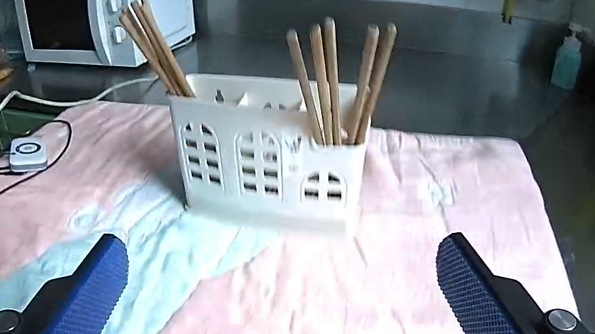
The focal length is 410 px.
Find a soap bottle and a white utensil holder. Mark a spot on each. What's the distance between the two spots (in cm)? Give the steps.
Soap bottle: at (567, 63), depth ≈ 79.3 cm
White utensil holder: at (253, 165), depth ≈ 39.0 cm
Offset in the image plane ≈ 74.8 cm
Depth offset = 79.3 - 39.0 = 40.3 cm
Total distance = sqrt(offset in the image plane^2 + depth offset^2) = sqrt(74.8^2 + 40.3^2) = 85.0 cm
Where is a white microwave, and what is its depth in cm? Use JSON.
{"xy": [67, 13], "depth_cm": 90.3}
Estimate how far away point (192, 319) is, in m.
0.32
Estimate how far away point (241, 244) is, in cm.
40.4
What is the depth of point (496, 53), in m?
1.00
